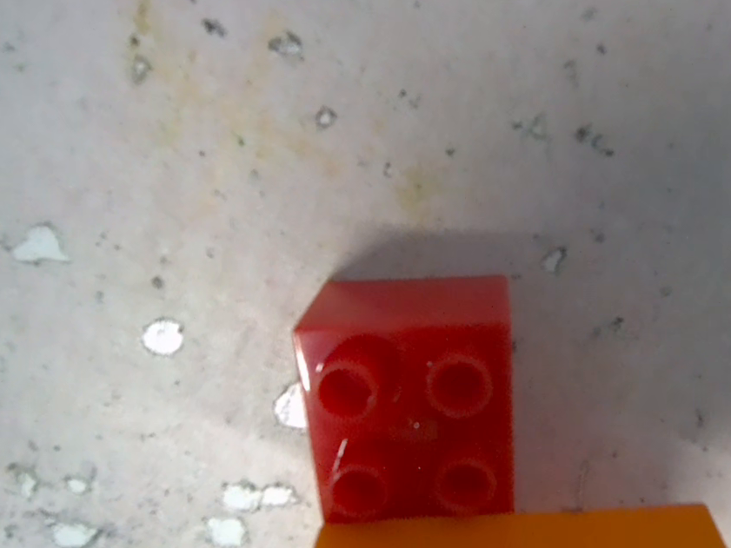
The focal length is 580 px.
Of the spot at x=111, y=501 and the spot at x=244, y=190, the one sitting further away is the spot at x=111, y=501.
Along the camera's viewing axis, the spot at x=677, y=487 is 10.8 cm out.
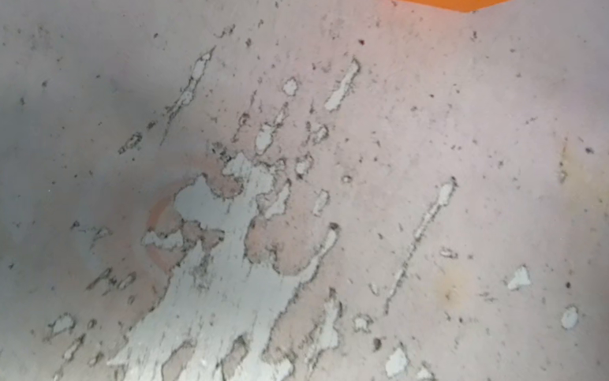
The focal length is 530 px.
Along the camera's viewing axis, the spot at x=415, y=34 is 16.8 cm out.
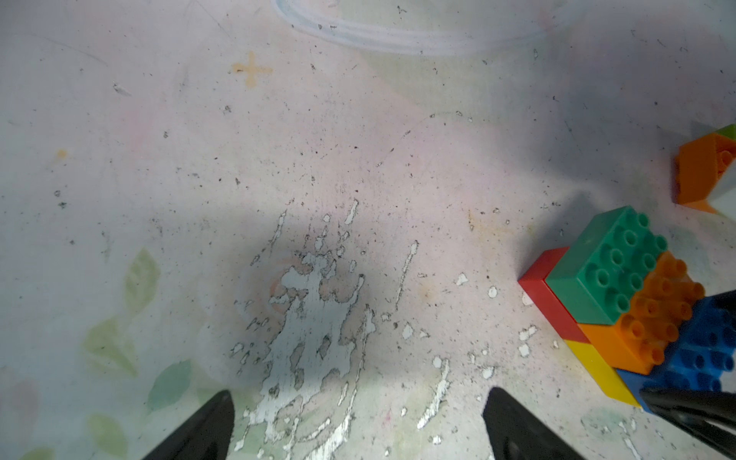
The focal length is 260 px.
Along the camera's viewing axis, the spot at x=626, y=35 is 22.0 cm out.
